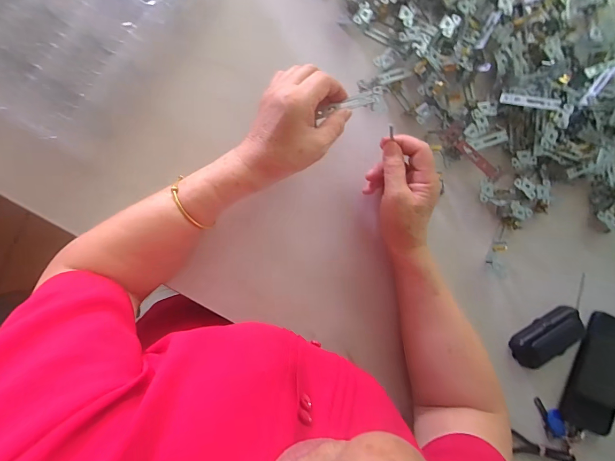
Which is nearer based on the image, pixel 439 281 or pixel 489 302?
pixel 439 281

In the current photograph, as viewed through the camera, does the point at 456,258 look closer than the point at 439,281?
No

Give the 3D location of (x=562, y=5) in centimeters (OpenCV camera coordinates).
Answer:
(36.6, -32.4, 47.6)

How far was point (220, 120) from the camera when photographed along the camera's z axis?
437mm

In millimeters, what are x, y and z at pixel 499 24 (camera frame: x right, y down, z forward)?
(262, -283, 452)

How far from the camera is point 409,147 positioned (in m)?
0.381

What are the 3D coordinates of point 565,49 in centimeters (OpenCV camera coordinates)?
(38.1, -26.7, 48.8)

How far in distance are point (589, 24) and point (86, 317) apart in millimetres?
753

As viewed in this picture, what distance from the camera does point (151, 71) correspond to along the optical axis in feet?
1.271

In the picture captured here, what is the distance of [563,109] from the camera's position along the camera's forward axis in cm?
44.0

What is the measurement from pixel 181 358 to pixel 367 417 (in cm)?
17.2

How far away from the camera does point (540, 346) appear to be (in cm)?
45.4

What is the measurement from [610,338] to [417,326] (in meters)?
0.315

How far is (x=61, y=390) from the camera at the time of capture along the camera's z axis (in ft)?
0.656

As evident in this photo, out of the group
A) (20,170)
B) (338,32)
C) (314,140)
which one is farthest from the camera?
(338,32)

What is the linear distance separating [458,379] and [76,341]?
1.275 ft

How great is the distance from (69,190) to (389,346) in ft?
1.447

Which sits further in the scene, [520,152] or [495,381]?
[520,152]

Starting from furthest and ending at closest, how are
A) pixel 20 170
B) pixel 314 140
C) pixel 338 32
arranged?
pixel 338 32 > pixel 20 170 > pixel 314 140

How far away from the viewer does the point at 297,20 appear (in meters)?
0.451

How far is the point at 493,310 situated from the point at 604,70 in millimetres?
372

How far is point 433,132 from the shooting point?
45.7 cm

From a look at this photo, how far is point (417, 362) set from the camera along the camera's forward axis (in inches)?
16.10
